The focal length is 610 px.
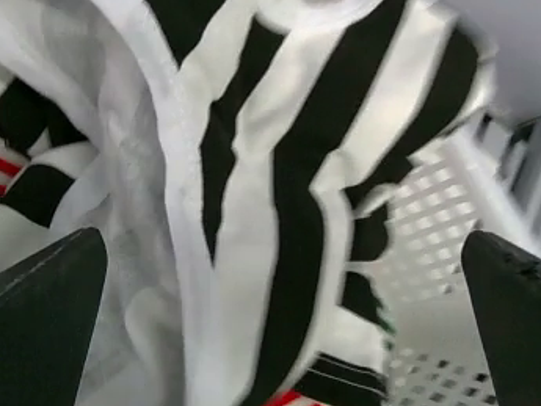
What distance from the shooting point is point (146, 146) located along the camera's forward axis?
6.80 inches

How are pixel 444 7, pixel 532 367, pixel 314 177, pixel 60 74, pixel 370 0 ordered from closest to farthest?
1. pixel 532 367
2. pixel 60 74
3. pixel 314 177
4. pixel 370 0
5. pixel 444 7

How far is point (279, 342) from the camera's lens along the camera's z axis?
0.180 metres

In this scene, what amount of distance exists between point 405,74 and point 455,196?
12.4 centimetres

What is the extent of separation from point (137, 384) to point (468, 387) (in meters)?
0.209

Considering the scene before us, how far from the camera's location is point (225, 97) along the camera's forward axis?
19.3 centimetres

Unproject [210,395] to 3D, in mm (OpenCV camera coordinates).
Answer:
(-15, 49, 159)

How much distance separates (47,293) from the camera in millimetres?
117

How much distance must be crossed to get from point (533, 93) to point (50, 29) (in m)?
0.426

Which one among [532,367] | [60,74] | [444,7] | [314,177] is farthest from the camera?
[444,7]

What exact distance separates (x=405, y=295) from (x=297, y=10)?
8.19 inches

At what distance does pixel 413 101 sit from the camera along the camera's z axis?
0.762ft

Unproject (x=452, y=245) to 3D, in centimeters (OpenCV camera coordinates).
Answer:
(10.6, 2.4, 35.3)

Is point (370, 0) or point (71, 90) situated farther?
point (370, 0)

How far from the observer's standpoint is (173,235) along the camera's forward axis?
6.60 inches

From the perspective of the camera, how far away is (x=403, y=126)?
9.08 inches

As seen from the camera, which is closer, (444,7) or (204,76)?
(204,76)

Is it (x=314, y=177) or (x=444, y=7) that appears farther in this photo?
(x=444, y=7)

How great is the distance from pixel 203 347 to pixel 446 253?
0.232 meters

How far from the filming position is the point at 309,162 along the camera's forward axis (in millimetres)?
215

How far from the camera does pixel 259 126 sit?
0.212m

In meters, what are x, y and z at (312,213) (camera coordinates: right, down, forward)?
(0.014, 0.003, 0.207)

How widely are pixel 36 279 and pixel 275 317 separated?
3.26 inches
